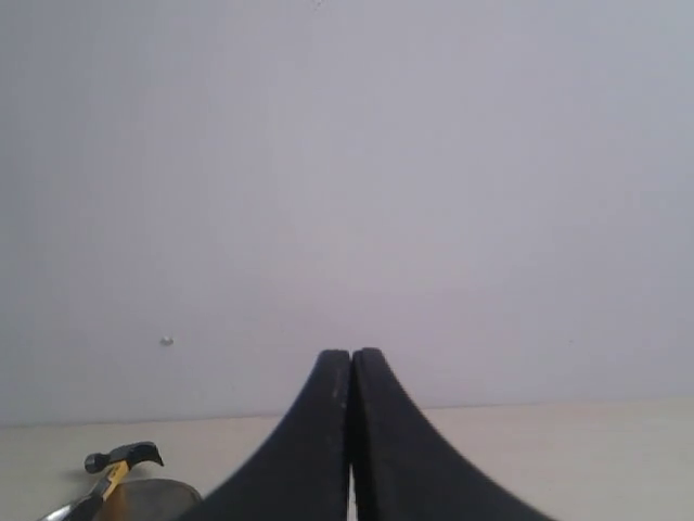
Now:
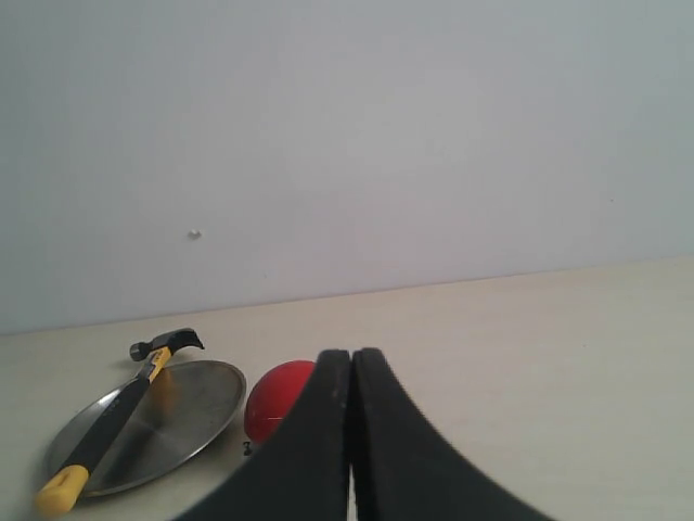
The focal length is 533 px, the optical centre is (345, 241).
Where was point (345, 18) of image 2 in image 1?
[332, 158]
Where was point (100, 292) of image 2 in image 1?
[60, 393]
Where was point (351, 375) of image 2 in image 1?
on the gripper
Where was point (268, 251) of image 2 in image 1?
[238, 362]
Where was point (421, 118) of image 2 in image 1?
[395, 249]
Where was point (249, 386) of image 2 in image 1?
hidden
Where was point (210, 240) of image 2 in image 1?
[182, 348]
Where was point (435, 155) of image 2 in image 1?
[406, 284]
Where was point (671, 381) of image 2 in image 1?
out of view
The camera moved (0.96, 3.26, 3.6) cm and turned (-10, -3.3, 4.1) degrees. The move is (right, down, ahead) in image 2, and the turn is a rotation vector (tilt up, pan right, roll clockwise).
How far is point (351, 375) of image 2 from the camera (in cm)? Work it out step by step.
Match in image 1: it moves with the camera, so can't triangulate
Estimated depth ≈ 10.1 cm
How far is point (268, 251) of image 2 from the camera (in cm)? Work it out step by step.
Match in image 1: (238, 362)
Lens distortion: small
With the camera's turn undone = (238, 362) rotated by (10, 3.3, -4.1) degrees = (277, 272)
Disparity in y = 272 - 251 = 21 px
Pixels from centre = 272 - 241 = 31 px
Depth = (focal length × move down - pixels from centre × move ahead) / disparity = (533 × 3.26 - 31 × 3.6) / 21 = (1737.58 - 111.6) / 21 = 1625.98 / 21 = 77.4 cm
